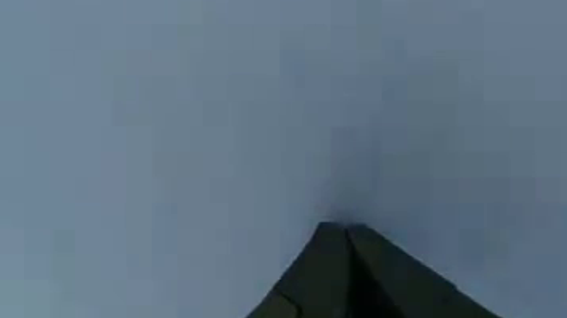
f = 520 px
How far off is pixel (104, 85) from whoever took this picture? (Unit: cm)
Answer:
Around 11.1 cm.
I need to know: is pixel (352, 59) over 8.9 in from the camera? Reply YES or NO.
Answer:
NO
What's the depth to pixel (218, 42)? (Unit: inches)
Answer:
Roughly 4.1 in from the viewpoint.
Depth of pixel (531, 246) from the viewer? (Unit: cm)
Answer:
9.4 cm from the camera.
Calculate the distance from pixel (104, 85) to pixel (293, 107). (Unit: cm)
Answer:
Roughly 4.1 cm.
